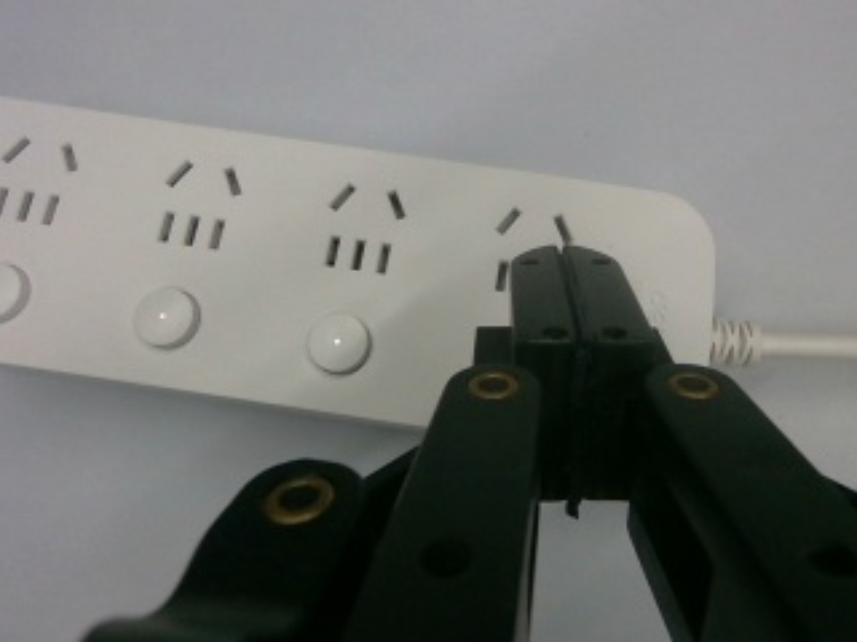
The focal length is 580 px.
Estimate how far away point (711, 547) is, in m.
0.060
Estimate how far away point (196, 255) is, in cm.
14.3
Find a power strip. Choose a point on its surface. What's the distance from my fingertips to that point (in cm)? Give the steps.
Where the fingertips would meet: at (542, 296), depth ≈ 10.8 cm
Power strip: at (196, 260), depth ≈ 14.3 cm
Ahead = object depth − fingertip depth = 14.3 − 10.8 = 3.5 cm
Right of the fingertips ≈ -8.4 cm
Down from the fingertips ≈ -1.0 cm
Straight-line distance = √(ahead² + right² + down²) = √(3.5² + (-8.4)² + (-1.0)²) = 9.2 cm
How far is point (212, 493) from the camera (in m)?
0.163
